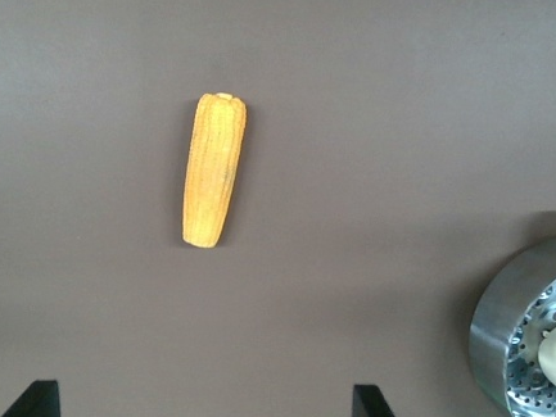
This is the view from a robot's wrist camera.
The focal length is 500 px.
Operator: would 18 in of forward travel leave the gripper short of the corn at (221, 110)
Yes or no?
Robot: No.
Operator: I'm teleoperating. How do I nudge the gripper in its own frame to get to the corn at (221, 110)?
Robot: 0.3 in to the left; 4.8 in up; 12.9 in forward.
